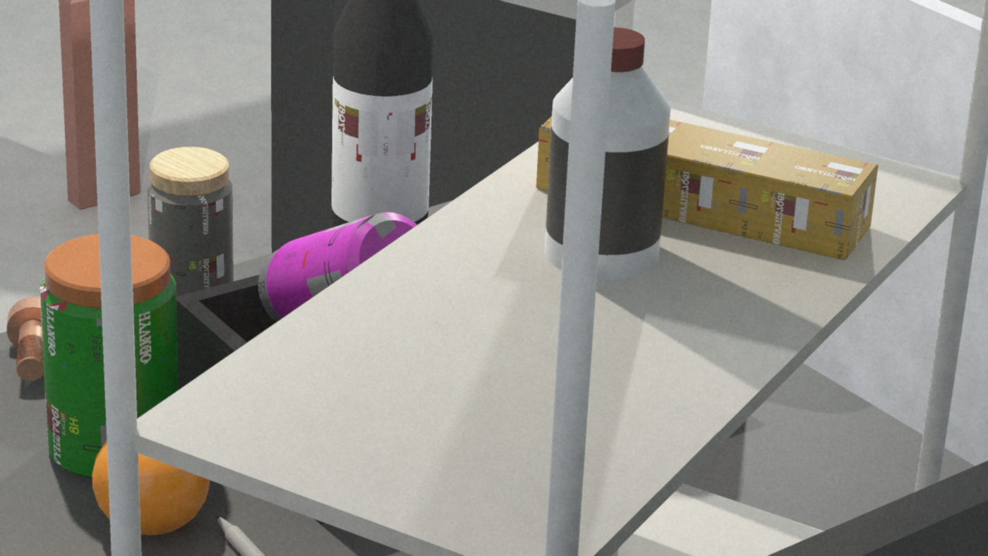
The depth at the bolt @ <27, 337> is 1.73 m.
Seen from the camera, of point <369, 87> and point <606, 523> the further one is point <369, 87>.
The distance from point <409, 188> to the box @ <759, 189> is 0.58 m.
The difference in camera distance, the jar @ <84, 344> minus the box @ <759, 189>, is 0.23 m.
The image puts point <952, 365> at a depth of 1.48 m.
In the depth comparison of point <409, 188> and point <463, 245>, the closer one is point <463, 245>.
